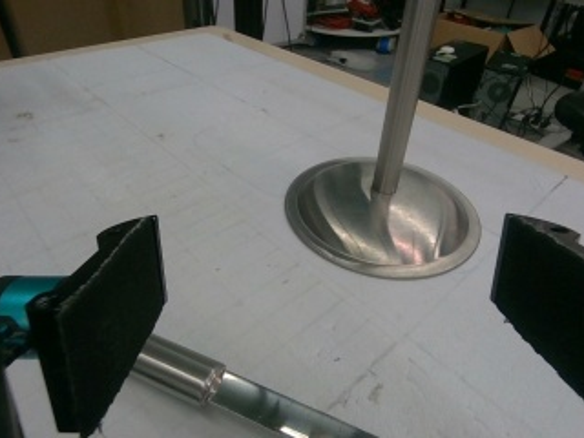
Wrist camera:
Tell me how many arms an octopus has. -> An octopus has eight arms.
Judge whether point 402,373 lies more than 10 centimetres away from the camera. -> yes
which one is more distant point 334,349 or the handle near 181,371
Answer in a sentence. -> For point 334,349 versus the handle near 181,371, the deeper object is point 334,349.
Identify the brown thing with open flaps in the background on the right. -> It is an open cardboard box.
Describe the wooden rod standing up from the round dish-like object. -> The rod is metal, not wooden.
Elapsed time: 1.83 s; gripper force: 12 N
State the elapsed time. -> The elapsed time is 1.83 s.
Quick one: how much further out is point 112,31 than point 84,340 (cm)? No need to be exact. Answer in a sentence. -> The depth of point 112,31 exceeds that of point 84,340 by 175 centimetres.
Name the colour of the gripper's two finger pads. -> Black.
